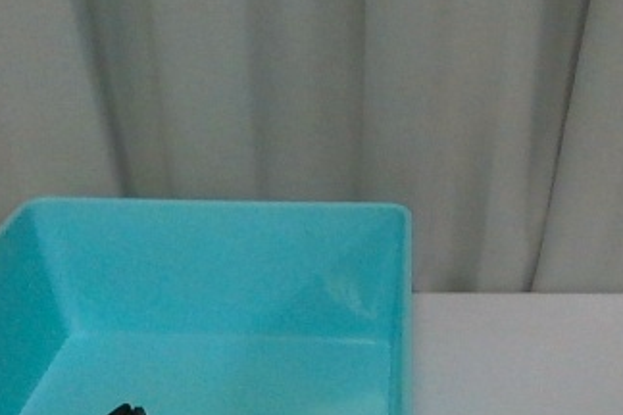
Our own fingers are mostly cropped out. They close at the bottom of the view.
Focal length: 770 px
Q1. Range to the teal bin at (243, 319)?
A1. 50.8 cm.

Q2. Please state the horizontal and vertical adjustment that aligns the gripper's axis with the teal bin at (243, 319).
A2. Left by 9.6 cm, down by 22.5 cm.

